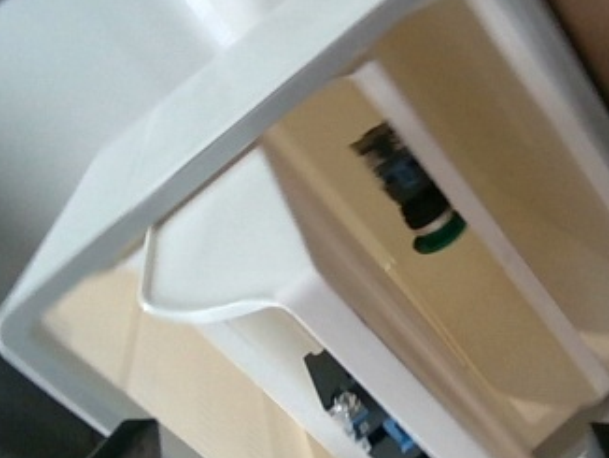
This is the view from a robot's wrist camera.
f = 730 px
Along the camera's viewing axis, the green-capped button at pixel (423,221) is 42.2 cm out.
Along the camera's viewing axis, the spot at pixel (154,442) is 15.6 cm out.
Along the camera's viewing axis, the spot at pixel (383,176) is 41.0 cm out.
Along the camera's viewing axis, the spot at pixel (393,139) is 40.3 cm out.
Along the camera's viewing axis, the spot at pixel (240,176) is 33.8 cm out.
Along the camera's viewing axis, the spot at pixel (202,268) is 28.5 cm out.
